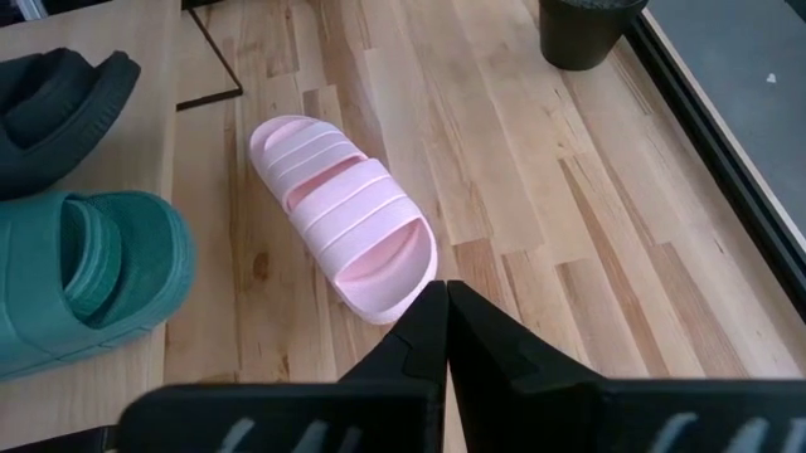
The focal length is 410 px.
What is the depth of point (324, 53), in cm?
56.2
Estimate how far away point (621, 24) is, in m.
0.44
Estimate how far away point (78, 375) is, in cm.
24.8
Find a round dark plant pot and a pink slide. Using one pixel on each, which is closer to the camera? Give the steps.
Round dark plant pot: pixel (583, 24), depth ~ 43.0 cm
Pink slide: pixel (359, 222), depth ~ 34.0 cm
Comparison: 34.0 < 43.0
Closer: pink slide
